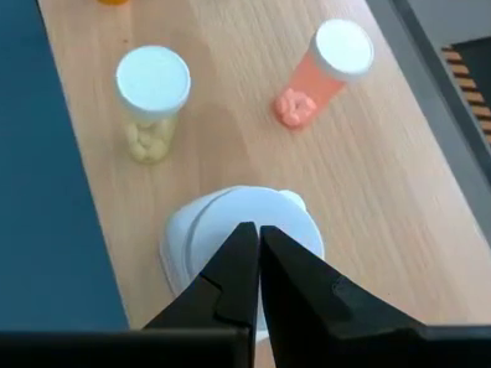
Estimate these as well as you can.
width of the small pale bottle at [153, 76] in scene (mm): 21
